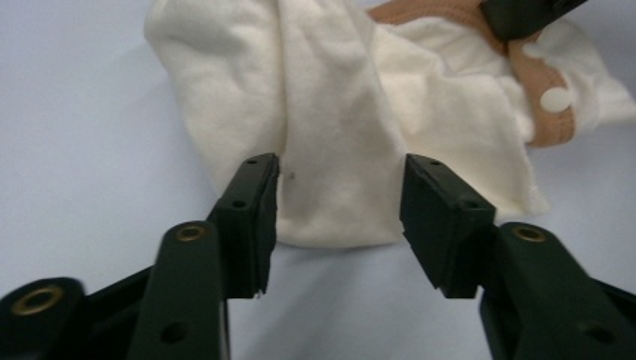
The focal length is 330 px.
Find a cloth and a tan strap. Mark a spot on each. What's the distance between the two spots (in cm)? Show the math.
Cloth: pixel (326, 87), depth ~ 9.2 cm
Tan strap: pixel (539, 78), depth ~ 11.5 cm
Gap across the image ~ 7.7 cm
Depth gap = 11.5 - 9.2 = 2.3 cm
Straight-line distance = sqrt(gap across the image**2 + depth gap**2) = sqrt(7.7**2 + 2.3**2) = 8.0 cm
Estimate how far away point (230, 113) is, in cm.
9.6
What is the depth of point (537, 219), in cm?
13.1
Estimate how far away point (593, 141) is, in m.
0.153
